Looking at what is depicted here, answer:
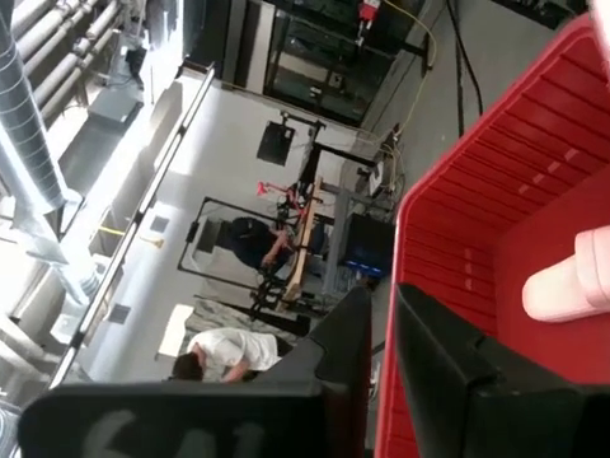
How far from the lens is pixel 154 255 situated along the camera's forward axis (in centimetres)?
456.8

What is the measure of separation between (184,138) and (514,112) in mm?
4902

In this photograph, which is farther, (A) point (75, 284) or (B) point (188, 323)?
(B) point (188, 323)

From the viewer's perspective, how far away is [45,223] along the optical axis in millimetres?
3040

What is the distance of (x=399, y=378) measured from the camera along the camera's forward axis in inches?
23.23

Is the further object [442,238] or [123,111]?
[123,111]

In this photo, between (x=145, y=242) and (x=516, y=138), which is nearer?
(x=516, y=138)

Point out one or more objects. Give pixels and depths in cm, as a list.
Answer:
- bin [496, 191]: 67.3 cm

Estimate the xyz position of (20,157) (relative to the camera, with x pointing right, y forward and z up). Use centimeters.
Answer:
(-163.7, 254.7, 41.5)

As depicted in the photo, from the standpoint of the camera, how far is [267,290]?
153.56 inches

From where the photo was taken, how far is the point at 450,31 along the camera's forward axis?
160.20 inches

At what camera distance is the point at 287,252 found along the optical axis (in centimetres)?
373.3

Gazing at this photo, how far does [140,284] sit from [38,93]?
2069 millimetres

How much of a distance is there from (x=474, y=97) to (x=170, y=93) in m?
3.612

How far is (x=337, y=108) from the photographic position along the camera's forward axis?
5783 mm

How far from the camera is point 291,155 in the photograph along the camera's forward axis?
474.1 centimetres

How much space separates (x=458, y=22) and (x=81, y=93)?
11.690 feet

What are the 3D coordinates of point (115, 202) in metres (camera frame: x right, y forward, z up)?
(-1.802, 4.122, 0.247)
